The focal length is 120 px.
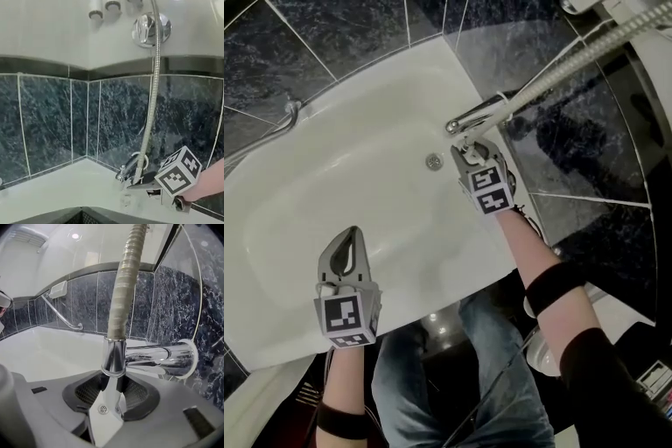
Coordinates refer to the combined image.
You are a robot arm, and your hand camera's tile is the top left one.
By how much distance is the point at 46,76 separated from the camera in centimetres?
43.3

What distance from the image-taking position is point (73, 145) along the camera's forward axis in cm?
56.4

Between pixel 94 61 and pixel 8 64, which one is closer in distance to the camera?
pixel 8 64

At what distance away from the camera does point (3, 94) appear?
0.994 ft

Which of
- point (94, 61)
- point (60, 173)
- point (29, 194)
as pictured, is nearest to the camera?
point (29, 194)

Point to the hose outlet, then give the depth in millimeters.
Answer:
(137, 179), 327 millimeters

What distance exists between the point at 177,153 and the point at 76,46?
0.58 metres

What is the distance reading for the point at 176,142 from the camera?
392 millimetres

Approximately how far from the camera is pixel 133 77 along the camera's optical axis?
48.3 centimetres

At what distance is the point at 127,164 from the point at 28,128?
15.37 inches

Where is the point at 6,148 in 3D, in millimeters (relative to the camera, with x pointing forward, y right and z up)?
(301, -364, -107)

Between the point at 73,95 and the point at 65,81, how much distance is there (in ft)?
0.25

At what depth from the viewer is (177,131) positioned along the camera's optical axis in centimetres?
39.4

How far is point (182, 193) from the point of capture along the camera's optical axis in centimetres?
25.1

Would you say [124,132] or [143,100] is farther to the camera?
[124,132]

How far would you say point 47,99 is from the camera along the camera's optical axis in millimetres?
440

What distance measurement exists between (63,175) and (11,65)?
1.632 feet

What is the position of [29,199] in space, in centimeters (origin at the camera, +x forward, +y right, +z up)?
(28.3, -28.4, -30.4)
